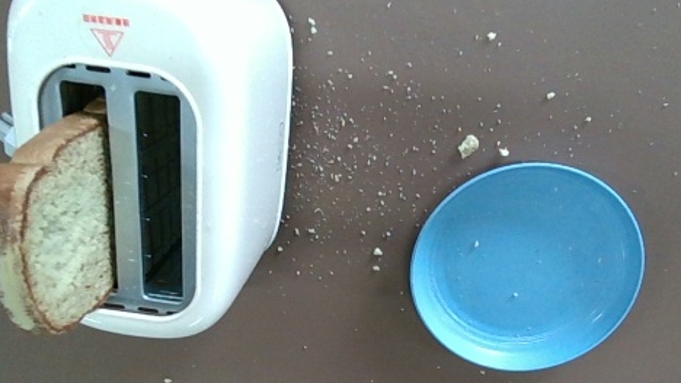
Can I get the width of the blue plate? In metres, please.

about 0.197 metres

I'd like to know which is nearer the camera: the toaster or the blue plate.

the toaster

